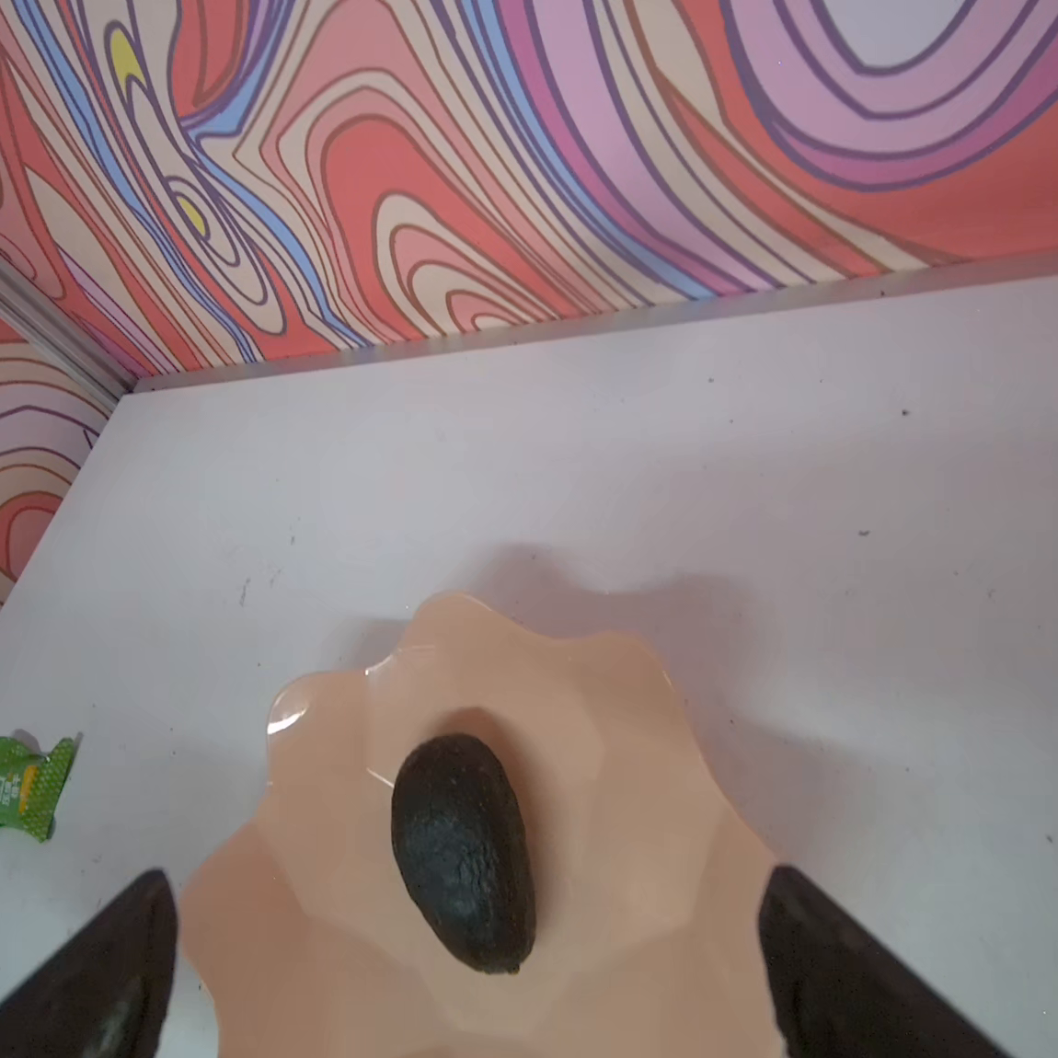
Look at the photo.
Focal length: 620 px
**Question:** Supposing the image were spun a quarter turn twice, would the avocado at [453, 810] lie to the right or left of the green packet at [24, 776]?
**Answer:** Left.

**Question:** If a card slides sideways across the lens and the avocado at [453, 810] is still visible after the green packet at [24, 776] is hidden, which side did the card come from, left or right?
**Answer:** Left.

